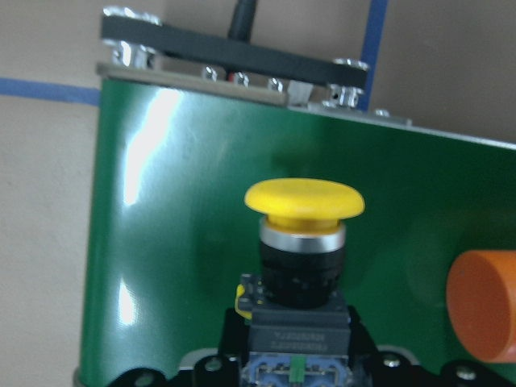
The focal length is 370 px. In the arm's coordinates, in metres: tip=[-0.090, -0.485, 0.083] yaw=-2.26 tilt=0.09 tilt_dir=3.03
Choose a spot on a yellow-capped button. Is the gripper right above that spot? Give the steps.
Yellow-capped button: at (304, 201)
Where the gripper would land: (289, 329)
Error right in the image ≈ 0.002 m
Error up in the image ≈ 0.061 m
Image right, in the arm's axes = (cos(yaw), sin(yaw)) = (cos(-2.26), sin(-2.26)) = (-0.636, -0.772)
Image up, in the arm's axes = (-sin(yaw), cos(yaw)) = (0.772, -0.636)
Move = error right × image right + error up × image up = 0.002 × (-0.636, -0.772) + 0.061 × (0.772, -0.636) = (0.046, -0.040) m
New position = tip + move = (-0.090, -0.485) + (0.046, -0.040) = (-0.044, -0.525) m
Distance to move = √(0.046² + (-0.040)²) = 0.061 m
Lined up (within 0.02 m)? 0.061 ≥ 0.02, so no
